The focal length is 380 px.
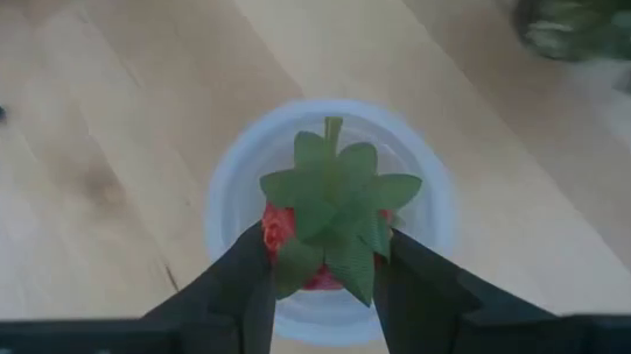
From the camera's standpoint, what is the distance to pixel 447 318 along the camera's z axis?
0.066 meters

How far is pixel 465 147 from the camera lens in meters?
0.240

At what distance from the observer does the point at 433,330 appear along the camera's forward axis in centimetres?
7.1

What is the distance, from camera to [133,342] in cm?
3.3

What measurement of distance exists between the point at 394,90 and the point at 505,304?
20.2cm

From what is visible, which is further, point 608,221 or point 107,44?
point 107,44

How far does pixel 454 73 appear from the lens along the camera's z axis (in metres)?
0.245

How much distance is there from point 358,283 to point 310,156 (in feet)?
0.102

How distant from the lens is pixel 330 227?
77mm

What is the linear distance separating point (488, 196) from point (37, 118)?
32.1 centimetres

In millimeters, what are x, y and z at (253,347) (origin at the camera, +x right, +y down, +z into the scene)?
(-11, 29, 63)

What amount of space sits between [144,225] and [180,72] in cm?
11.0

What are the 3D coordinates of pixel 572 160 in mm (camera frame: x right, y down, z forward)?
(154, -10, 234)

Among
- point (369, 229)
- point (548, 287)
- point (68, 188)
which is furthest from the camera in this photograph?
point (68, 188)

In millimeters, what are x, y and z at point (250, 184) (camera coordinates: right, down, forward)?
(-31, 4, 177)

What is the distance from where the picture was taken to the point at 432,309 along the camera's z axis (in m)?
0.071

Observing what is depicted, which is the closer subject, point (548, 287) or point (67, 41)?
point (548, 287)

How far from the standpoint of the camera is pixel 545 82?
9.45 inches

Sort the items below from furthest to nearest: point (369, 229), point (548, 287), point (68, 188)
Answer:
point (68, 188) → point (548, 287) → point (369, 229)

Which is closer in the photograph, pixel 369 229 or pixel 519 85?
pixel 369 229

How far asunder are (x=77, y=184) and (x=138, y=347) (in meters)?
0.277

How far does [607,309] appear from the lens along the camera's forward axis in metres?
0.225

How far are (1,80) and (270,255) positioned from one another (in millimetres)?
319
